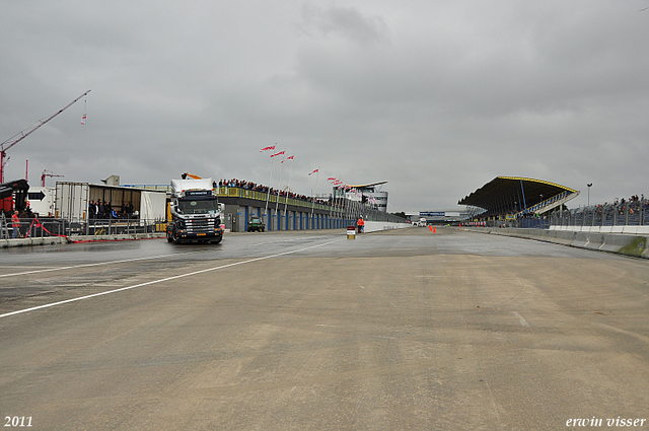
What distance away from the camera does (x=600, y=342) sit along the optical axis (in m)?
5.88

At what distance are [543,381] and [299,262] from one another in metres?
12.6

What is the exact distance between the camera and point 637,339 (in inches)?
236

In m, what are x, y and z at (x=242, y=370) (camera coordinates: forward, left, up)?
(4.74, 0.74, -1.41)

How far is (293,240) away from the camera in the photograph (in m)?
36.6

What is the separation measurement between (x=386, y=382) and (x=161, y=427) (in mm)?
1862

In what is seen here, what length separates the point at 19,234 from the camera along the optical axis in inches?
1120

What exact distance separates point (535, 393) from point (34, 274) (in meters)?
12.3

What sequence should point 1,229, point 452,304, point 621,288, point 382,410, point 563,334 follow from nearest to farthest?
point 382,410 < point 563,334 < point 452,304 < point 621,288 < point 1,229

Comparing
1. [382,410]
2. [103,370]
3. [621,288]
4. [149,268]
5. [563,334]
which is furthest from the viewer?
[149,268]

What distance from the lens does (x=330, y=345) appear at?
5.70 meters

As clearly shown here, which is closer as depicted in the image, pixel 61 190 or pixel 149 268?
pixel 149 268

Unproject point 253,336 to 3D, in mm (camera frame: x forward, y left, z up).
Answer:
(6109, 836, -1411)

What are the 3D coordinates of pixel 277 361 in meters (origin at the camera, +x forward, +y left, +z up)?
(5.05, 0.46, -1.41)

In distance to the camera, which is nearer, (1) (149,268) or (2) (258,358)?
(2) (258,358)

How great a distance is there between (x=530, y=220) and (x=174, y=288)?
46276mm

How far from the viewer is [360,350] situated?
5484mm

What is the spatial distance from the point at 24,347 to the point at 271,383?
2.95 meters

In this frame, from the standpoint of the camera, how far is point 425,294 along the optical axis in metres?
9.44

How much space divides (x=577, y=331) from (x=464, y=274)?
6.34 meters

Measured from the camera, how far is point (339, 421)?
11.9ft

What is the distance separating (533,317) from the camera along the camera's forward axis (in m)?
7.31
